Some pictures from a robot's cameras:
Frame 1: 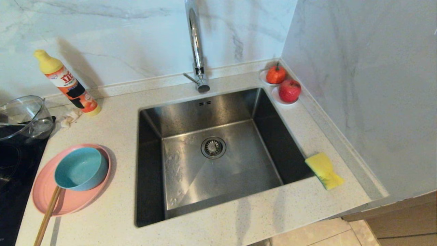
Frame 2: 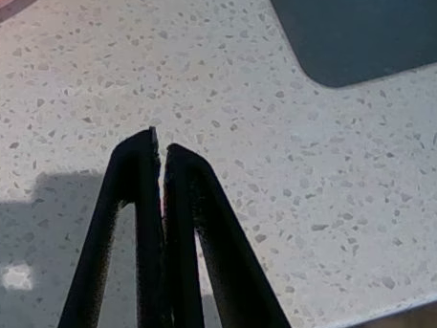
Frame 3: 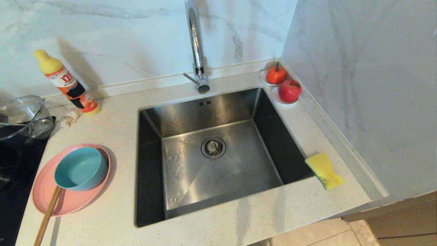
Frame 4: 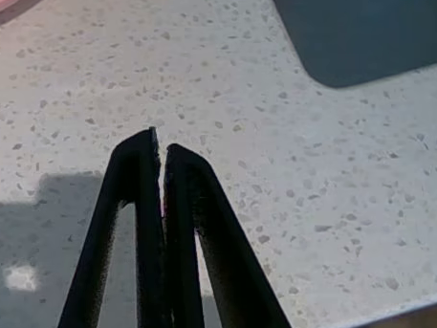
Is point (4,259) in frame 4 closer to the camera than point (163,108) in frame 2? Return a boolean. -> True
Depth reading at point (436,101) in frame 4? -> 308 mm.
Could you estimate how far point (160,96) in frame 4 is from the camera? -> 290 mm.
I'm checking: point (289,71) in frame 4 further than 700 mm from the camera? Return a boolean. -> False
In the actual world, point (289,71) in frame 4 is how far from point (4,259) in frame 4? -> 158 mm.
